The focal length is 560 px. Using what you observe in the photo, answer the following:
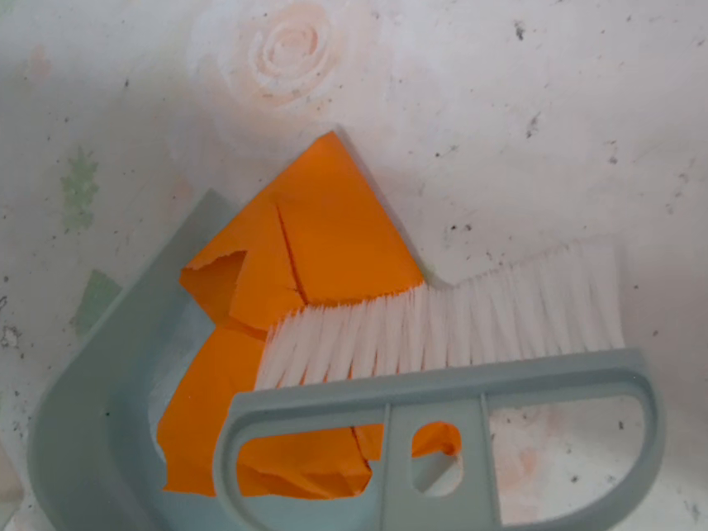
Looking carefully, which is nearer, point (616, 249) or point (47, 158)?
point (616, 249)

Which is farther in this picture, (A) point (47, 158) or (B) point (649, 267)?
(A) point (47, 158)

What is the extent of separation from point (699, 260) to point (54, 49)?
0.923ft

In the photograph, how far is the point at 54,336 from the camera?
0.256 m

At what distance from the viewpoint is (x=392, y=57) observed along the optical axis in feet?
0.651

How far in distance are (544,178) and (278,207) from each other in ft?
0.283

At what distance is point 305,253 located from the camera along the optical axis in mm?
181

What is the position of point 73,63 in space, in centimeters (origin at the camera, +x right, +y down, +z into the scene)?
(-12.1, -8.3, 27.4)

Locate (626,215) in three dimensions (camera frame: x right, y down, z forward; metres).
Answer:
(0.081, -0.013, 0.155)

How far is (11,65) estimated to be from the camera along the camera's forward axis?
0.292 meters

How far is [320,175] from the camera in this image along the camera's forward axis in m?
0.194

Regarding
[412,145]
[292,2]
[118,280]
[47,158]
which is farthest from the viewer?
[47,158]

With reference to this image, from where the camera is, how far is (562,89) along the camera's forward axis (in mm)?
169

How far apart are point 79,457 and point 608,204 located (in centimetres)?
20.6

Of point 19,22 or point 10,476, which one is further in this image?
point 19,22

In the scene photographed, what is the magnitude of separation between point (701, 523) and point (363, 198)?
0.441 feet

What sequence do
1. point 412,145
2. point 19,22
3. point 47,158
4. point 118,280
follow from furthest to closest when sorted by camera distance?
point 19,22 → point 47,158 → point 118,280 → point 412,145

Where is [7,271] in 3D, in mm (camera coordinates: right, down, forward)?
(-152, 3, 276)

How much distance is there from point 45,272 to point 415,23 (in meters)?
0.187

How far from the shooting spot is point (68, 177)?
266mm

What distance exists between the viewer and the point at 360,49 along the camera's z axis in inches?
8.06

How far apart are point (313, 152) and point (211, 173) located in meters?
0.050

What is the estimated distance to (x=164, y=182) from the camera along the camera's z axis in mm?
239
